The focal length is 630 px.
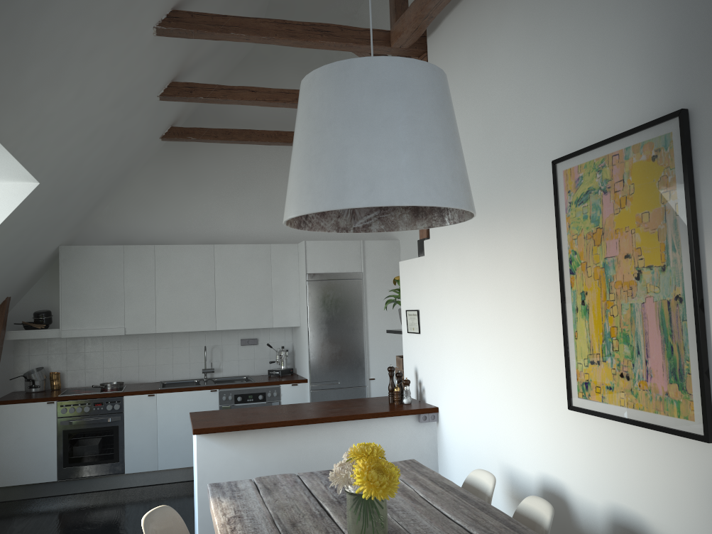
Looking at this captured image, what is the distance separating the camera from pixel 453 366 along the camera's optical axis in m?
4.19

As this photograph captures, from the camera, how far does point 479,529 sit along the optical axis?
239 cm

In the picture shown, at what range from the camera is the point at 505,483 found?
3566mm

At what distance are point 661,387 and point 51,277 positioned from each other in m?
6.08

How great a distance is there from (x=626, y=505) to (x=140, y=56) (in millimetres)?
3900

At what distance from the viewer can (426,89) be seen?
209cm

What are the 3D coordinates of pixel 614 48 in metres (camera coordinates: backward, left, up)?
(-2.64, -1.08, 0.91)

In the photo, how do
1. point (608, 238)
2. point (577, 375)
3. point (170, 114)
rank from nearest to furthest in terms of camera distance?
point (608, 238)
point (577, 375)
point (170, 114)

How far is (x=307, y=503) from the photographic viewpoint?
279 cm

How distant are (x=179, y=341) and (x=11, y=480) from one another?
6.66 feet

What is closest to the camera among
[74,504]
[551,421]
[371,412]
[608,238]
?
[608,238]

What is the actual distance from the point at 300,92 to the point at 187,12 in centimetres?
234

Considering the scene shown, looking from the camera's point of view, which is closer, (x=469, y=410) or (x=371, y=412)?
(x=469, y=410)

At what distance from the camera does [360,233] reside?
25.0 feet

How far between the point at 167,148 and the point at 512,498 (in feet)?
17.4

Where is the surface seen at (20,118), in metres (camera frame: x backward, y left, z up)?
(-3.35, 1.78, 0.79)

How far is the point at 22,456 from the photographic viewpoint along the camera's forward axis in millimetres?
5752

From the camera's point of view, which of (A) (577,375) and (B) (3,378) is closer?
(A) (577,375)

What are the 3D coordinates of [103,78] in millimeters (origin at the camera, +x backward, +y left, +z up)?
(-3957, 1589, 1185)

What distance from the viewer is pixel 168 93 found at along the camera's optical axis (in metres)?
5.35

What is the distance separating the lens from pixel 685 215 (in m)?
2.25

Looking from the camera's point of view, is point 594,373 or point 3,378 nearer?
point 594,373

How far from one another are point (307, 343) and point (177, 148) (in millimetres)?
2645
